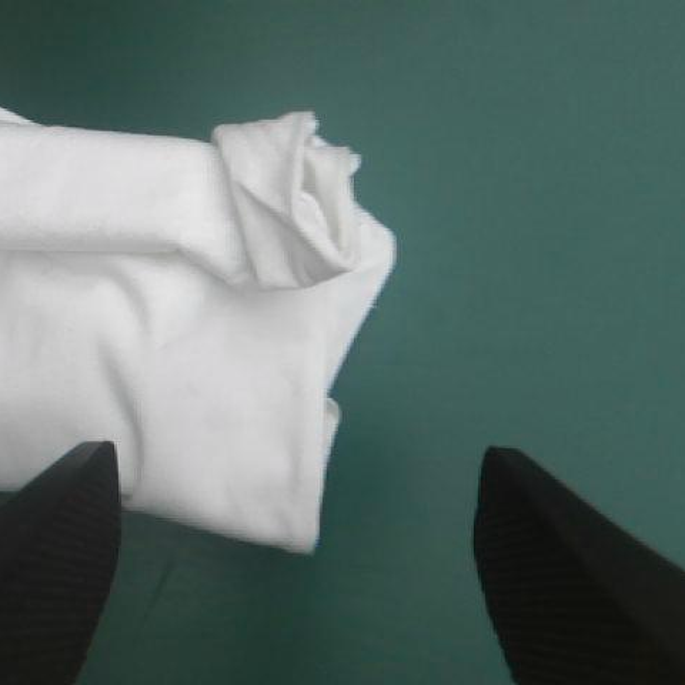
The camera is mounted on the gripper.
Question: What is the fingertip distance to the T-shirt at <94, 328>? Reply in plain English.
Answer: Around 12.0 cm to the T-shirt at <94, 328>.

